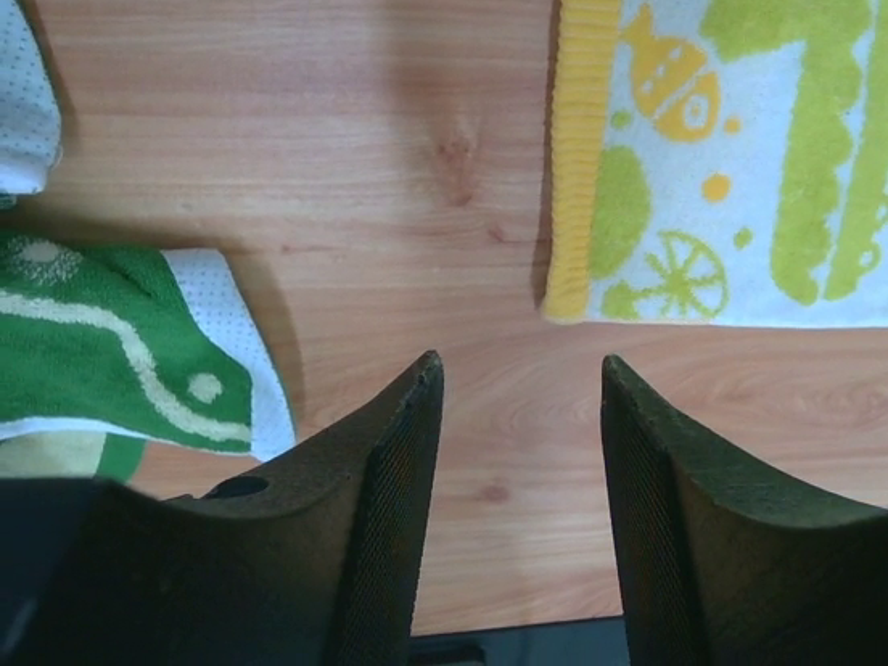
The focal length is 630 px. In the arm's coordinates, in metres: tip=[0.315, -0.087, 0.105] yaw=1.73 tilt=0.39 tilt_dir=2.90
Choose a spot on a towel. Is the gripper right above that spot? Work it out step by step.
Towel: pixel (126, 340)
Where the gripper would land: (482, 214)
Error right in the image ≈ -0.128 m
Error up in the image ≈ -0.032 m
Image right, in the arm's axes = (cos(yaw), sin(yaw)) = (cos(1.73), sin(1.73)) = (-0.159, 0.987)
Image up, in the arm's axes = (-sin(yaw), cos(yaw)) = (-0.987, -0.159)
Move = error right × image right + error up × image up = -0.128 × (-0.159, 0.987) + (-0.032) × (-0.987, -0.159) = (0.052, -0.121) m
Target = tip + move = (0.315, -0.087) + (0.052, -0.121) = (0.367, -0.208) m
Length of the move = √(0.052² + (-0.121)²) = 0.132 m
Lined up (within 0.02 m)? 0.132 ≥ 0.02, so no
